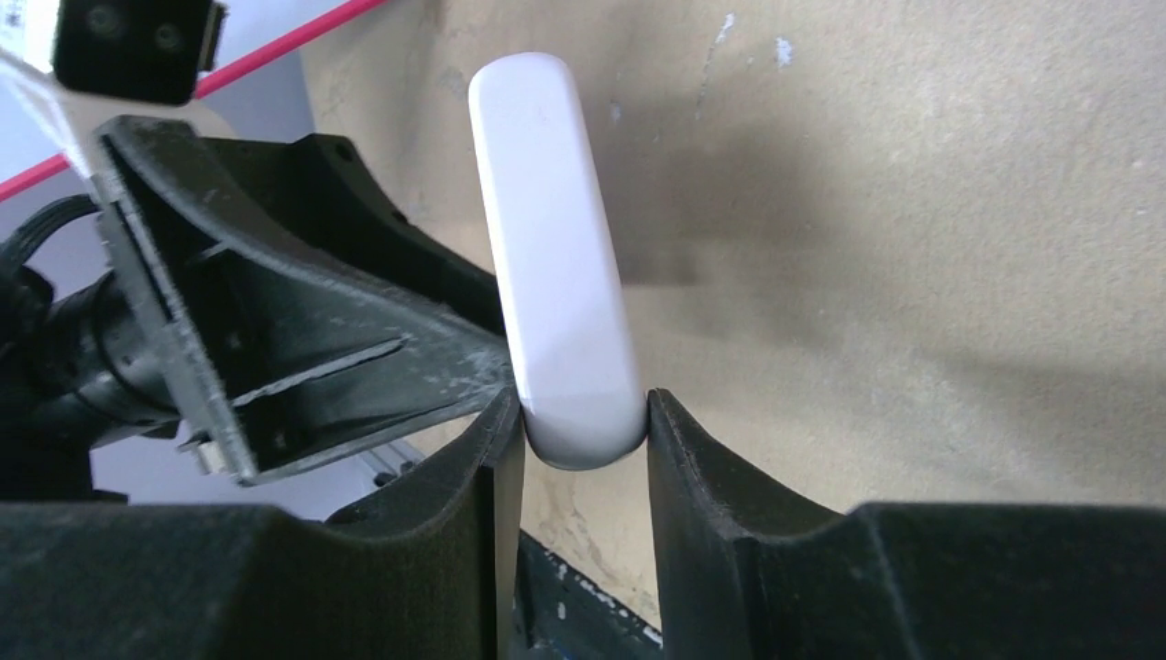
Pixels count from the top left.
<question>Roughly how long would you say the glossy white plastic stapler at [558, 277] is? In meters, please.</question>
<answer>0.10 meters</answer>
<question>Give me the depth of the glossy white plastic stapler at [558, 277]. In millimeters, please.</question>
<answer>135 millimeters</answer>
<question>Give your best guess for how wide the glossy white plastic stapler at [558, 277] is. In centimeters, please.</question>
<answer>3 centimeters</answer>
